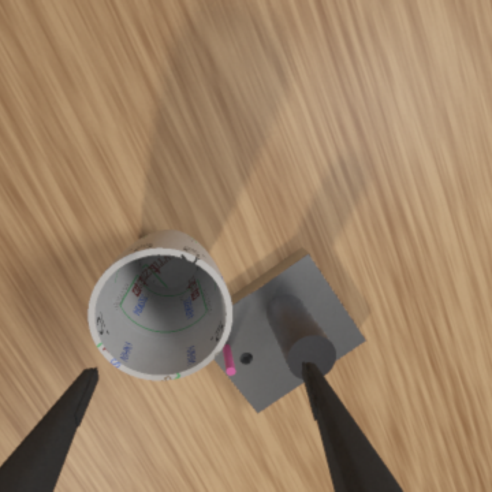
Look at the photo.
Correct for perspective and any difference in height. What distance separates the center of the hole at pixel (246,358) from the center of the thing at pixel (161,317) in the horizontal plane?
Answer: 7.8 cm
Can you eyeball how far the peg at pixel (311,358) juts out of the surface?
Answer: 5.6 cm
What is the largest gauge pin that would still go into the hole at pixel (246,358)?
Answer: 0.9 cm
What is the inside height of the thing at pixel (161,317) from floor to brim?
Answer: 8.4 cm
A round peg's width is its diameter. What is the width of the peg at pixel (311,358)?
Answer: 2.5 cm
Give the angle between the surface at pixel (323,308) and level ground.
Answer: 0°
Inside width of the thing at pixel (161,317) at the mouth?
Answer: 5.5 cm
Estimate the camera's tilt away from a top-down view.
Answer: 16°
